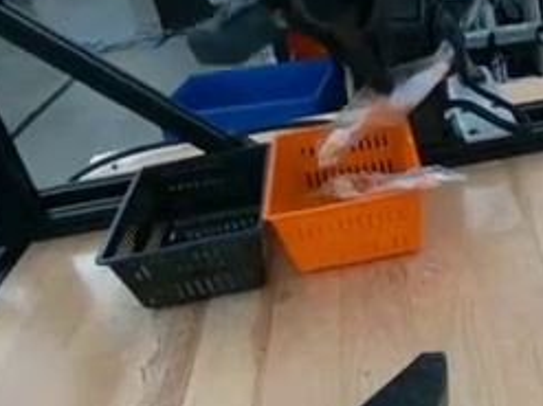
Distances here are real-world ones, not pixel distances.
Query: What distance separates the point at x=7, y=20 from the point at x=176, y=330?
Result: 0.271 metres.
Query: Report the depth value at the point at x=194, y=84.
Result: 2.543 metres.
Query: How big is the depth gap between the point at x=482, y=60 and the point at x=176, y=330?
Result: 1.611 metres.
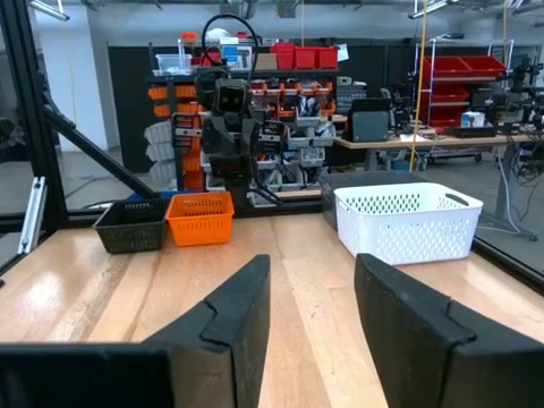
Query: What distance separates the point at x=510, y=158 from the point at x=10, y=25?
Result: 3.060 metres.
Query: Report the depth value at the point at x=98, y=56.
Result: 4.734 metres.
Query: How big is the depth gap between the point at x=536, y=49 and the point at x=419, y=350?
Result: 4.338 metres.
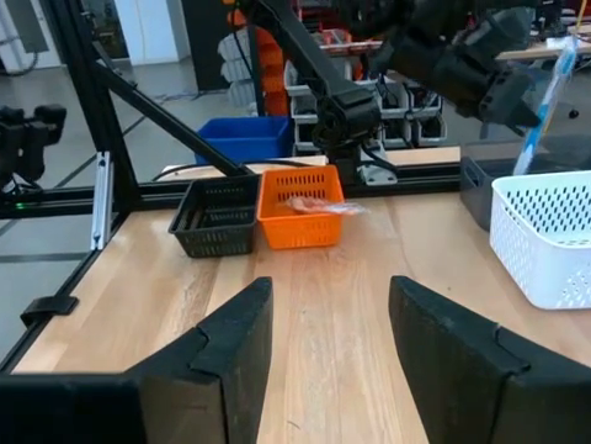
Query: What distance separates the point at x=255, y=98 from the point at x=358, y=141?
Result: 2.156 metres.
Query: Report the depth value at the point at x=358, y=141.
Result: 0.603 metres.
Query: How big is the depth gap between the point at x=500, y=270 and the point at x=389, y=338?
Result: 0.071 metres.
